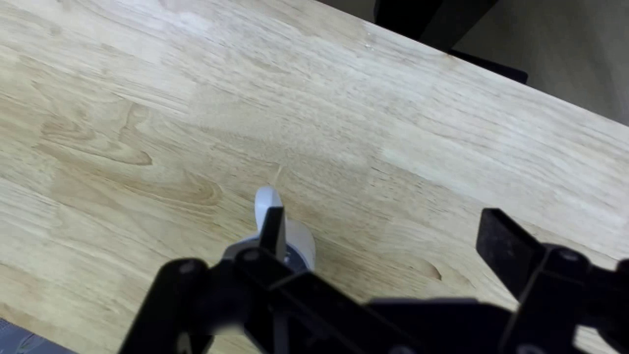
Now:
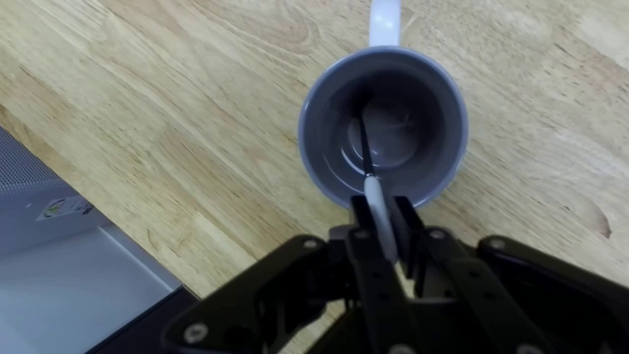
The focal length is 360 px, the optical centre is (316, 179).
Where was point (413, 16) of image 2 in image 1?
[280, 166]
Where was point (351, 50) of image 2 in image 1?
[244, 197]
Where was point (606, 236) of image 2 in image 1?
[439, 279]
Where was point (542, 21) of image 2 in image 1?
[359, 155]
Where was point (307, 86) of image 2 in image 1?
[221, 226]
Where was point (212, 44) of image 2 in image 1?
[145, 211]
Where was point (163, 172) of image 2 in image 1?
[129, 312]
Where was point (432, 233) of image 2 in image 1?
on the gripper
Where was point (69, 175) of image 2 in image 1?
[51, 334]
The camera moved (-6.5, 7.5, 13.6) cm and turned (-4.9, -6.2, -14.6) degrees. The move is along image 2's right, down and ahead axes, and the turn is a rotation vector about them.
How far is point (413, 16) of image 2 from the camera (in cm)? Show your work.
Match in image 1: (280, 166)
Lens distortion: small
Corrected for the turn = (280, 166) rotated by (4.9, 6.2, 14.6) degrees = (327, 132)
Parallax in y = 132 - 16 = 116 px
Pixels from centre = 132 - 179 = -47 px
Depth = (focal length · move down - pixels from centre · move ahead) / parallax = (360 · 7.5 - (-47) · 13.6) / 116 = (2700 - (-639.2)) / 116 = 3339.2 / 116 = 28.8 cm
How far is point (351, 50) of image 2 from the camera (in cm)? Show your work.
Match in image 1: (244, 197)
Lens distortion: small
Corrected for the turn = (244, 197) rotated by (4.9, 6.2, 14.6) degrees = (285, 153)
Parallax in y = 153 - 50 = 103 px
Pixels from centre = 153 - 179 = -26 px
Depth = (focal length · move down - pixels from centre · move ahead) / parallax = (360 · 7.5 - (-26) · 13.6) / 103 = (2700 - (-353.6)) / 103 = 3053.6 / 103 = 29.6 cm
